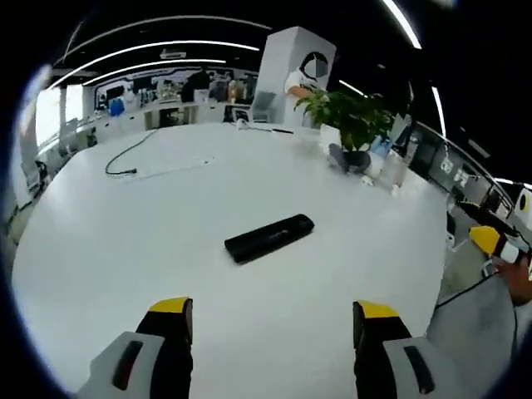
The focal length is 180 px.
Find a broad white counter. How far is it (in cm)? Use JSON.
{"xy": [125, 248], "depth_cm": 18.4}
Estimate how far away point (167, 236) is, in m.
0.22
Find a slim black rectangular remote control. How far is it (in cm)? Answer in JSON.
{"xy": [269, 238], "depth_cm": 25.0}
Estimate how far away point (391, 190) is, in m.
0.54
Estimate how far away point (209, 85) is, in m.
2.46
